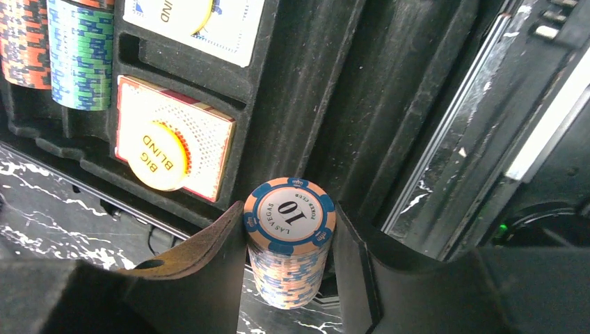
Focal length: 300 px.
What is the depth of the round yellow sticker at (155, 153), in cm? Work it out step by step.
Physical span ~ 4.8 cm
Opposite edges: (141, 125), (173, 189)
Span in the image = sqrt((173 - 141)**2 + (189 - 125)**2) = 72 px
Depth = focal length * physical span / span in the image = 300 * 4.8 / 72 = 20.0 cm
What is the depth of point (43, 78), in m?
0.218
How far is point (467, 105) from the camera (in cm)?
18.9
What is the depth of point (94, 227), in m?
0.322
